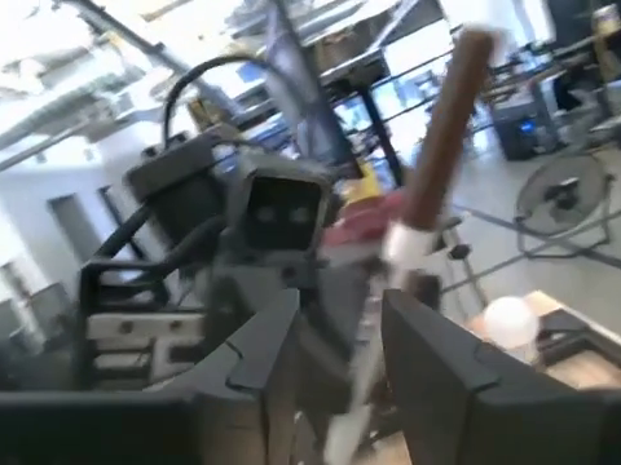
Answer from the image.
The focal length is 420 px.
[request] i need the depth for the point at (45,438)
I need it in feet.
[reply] 0.1 ft
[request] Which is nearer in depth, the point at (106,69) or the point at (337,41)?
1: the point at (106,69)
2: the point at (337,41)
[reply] 1: the point at (106,69)
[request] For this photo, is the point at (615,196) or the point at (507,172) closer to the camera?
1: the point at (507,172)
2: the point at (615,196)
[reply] 2: the point at (615,196)
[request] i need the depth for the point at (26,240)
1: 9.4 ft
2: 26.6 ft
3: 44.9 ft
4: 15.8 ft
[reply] 4: 15.8 ft
